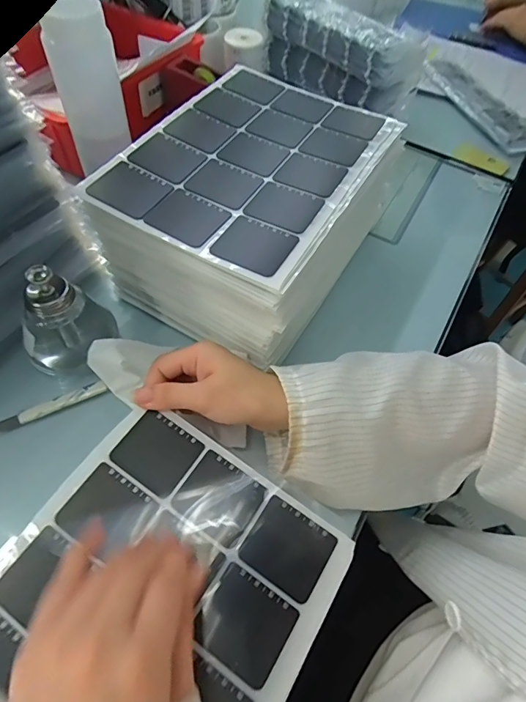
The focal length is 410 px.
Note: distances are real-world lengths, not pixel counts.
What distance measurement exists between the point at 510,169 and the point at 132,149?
22.35 inches

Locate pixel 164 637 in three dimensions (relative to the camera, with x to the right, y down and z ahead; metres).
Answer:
(-0.046, 0.134, 0.193)

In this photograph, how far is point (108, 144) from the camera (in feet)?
1.522

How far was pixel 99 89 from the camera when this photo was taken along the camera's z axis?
428mm

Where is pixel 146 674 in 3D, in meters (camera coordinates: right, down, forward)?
(-0.050, 0.138, 0.177)

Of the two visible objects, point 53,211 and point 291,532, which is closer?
point 291,532

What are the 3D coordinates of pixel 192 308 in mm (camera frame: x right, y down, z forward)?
(-66, -39, 386)

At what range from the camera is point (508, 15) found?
87.8 cm

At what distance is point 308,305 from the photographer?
614mm

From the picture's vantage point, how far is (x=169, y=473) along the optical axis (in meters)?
0.309

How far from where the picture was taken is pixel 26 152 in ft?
1.154

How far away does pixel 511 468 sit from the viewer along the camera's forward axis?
13.02 inches

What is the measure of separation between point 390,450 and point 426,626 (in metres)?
0.151

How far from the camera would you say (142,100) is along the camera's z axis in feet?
1.874

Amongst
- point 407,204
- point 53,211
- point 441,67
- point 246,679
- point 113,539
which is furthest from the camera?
point 441,67

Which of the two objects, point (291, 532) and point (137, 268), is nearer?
point (291, 532)

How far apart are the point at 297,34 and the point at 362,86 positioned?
0.140m

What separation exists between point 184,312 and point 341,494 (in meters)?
0.216

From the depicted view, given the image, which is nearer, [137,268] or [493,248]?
[137,268]

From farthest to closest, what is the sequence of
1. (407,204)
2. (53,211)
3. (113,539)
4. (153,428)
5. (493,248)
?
(493,248)
(407,204)
(53,211)
(153,428)
(113,539)

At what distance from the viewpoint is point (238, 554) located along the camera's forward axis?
285 mm

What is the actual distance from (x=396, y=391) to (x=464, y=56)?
0.921 metres

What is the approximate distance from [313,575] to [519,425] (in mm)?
196
